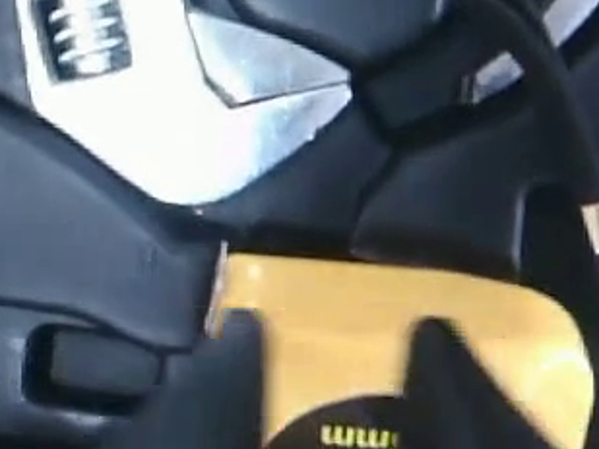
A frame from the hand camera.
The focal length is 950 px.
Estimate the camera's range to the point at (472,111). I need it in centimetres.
14.6 cm.
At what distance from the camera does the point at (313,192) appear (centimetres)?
15.6 cm.
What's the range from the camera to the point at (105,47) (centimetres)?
14.6 cm.
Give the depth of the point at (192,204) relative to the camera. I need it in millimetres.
153 mm.
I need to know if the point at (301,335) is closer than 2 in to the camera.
No.
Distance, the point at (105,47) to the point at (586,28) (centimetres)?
7.3 cm.
